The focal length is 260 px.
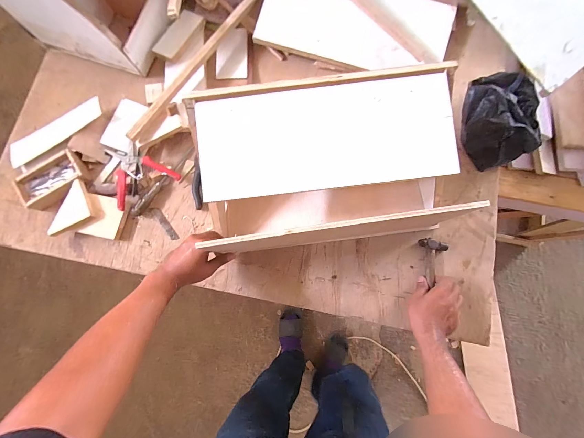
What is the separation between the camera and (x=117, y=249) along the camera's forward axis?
1.997ft

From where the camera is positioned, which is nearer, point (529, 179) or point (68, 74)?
point (68, 74)

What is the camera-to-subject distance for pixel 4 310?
126.1cm

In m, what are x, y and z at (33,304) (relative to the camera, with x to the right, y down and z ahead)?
(-1.255, 0.413, 1.277)

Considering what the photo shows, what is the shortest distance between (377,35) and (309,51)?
16.7cm

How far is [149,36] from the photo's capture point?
0.637 meters

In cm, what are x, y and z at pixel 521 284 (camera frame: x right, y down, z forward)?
(107.6, 30.7, 123.3)

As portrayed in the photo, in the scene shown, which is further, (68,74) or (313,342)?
(313,342)

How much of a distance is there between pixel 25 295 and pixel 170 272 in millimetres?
1395

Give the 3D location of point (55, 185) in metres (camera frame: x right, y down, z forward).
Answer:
(-0.551, -0.078, 0.613)

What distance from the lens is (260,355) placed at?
4.062 ft

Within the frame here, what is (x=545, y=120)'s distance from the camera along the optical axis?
0.736 meters

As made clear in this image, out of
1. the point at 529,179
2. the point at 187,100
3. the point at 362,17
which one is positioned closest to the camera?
the point at 187,100

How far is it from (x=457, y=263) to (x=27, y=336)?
5.609ft

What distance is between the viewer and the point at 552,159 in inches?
29.38

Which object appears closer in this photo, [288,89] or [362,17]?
[288,89]

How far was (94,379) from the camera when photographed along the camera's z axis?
304mm

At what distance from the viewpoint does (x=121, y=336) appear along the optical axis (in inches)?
14.31

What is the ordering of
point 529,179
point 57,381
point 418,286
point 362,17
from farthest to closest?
point 529,179
point 362,17
point 418,286
point 57,381

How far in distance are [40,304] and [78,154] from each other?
1.114 metres

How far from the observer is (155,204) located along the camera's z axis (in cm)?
62.8

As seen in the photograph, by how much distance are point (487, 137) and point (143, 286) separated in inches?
29.08

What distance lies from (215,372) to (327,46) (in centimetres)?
136.0
